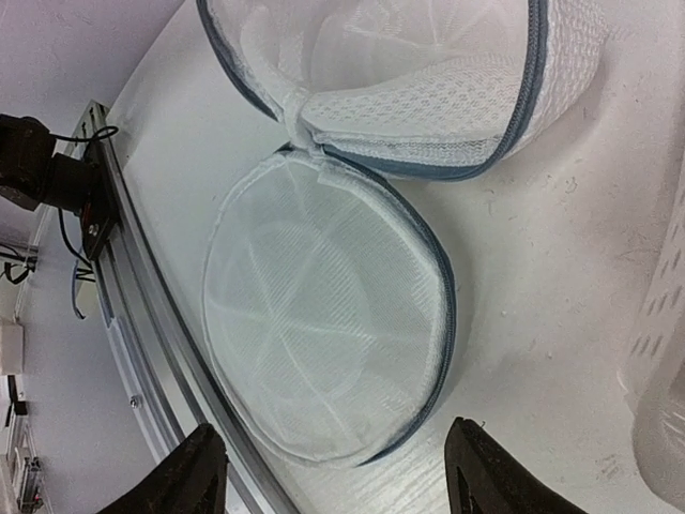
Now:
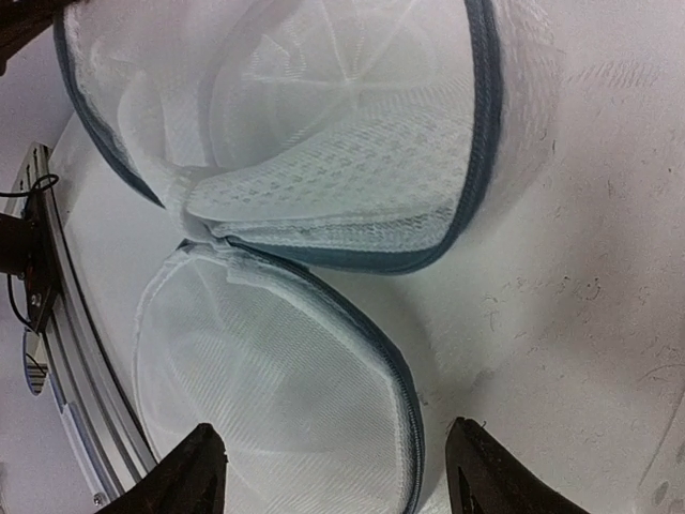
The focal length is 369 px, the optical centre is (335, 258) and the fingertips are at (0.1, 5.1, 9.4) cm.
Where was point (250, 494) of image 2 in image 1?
[294, 373]
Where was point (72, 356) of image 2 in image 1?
[125, 275]
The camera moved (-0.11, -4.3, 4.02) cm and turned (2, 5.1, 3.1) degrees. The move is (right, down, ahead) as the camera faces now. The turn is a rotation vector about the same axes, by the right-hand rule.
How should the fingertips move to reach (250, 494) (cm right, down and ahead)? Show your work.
Match in image 1: (294, 373)
Lens distortion: too large to triangulate
Estimated depth ≈ 14.4 cm
Right of the camera ≈ -3.9 cm
Down from the camera ≈ 10.9 cm
Offset = (right, down, depth) − fingertips = (-3.9, 10.9, 14.4) − (0.1, 5.1, 9.4) = (-4.0, 5.8, 5.0) cm
Would closing now pinch that exact spot? no
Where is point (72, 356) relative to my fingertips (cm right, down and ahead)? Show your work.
Match in image 1: (125, 275)
Lens distortion: too large to triangulate
Estimated depth ≈ 24.1 cm
Right of the camera ≈ -21.5 cm
Down from the camera ≈ 8.0 cm
Offset = (right, down, depth) − fingertips = (-21.5, 8.0, 24.1) − (0.1, 5.1, 9.4) = (-21.6, 2.9, 14.7) cm
Would closing now pinch that exact spot? no
